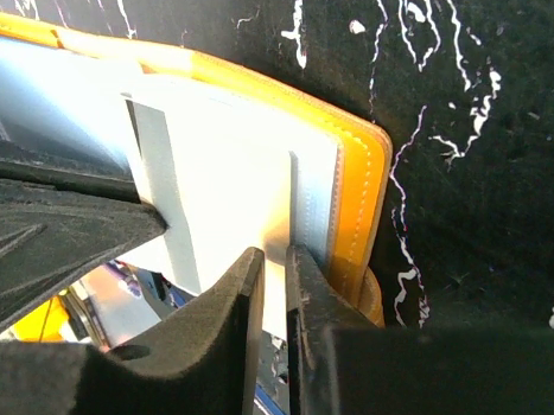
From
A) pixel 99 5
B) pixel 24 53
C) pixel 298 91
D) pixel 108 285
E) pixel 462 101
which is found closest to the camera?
pixel 462 101

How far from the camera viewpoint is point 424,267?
0.12m

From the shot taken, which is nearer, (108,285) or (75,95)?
(75,95)

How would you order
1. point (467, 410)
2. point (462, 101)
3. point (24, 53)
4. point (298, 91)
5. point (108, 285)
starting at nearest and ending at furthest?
1. point (467, 410)
2. point (462, 101)
3. point (298, 91)
4. point (24, 53)
5. point (108, 285)

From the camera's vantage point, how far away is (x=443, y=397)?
0.03 m

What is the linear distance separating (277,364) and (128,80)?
151 millimetres

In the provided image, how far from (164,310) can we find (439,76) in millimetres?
316

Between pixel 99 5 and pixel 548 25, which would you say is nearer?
pixel 548 25

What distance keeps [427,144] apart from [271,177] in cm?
4.7

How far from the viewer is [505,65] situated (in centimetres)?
7.9

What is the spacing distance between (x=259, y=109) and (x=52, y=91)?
0.07 meters

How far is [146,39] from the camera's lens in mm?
186

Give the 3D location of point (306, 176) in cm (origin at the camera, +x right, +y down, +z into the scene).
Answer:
(0.7, -0.8, 12.6)

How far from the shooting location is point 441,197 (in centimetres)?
10.3

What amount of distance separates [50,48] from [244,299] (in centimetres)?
9.4

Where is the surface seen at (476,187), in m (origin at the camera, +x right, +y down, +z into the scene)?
(0.038, -0.004, 0.095)

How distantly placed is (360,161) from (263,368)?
0.17m

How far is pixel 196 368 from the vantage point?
0.201 ft

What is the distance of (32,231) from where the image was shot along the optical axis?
16.0cm

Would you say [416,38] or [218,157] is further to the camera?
[218,157]

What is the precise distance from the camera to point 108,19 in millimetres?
207

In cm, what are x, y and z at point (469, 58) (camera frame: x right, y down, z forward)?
(3.2, -2.5, 8.4)

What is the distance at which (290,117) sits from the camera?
0.391 feet
